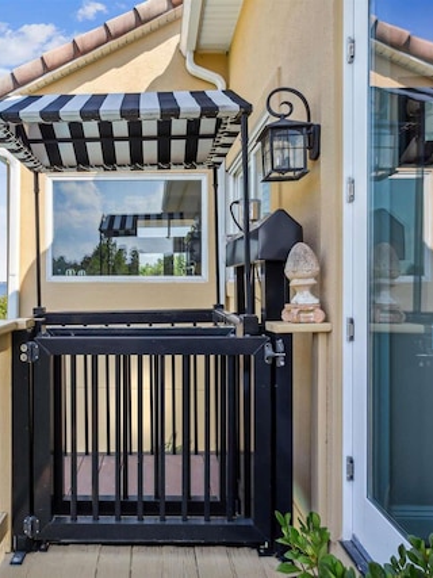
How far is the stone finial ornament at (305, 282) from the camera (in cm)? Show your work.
Edge pixels: (303, 242), (303, 323)
True size ≈ 34.8 cm
Apparent size = 323 − 242 = 81 px
Focal length ≈ 520 px
Distance from the camera = focal length × true size / apparent size = 520 × 34.8 / 81 = 223.4 cm
